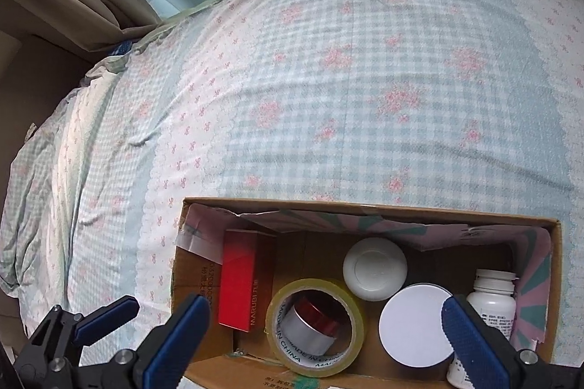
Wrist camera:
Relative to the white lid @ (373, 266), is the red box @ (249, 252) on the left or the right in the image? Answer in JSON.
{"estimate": "left"}
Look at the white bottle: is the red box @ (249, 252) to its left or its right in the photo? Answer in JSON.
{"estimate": "left"}
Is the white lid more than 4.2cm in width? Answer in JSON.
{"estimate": true}
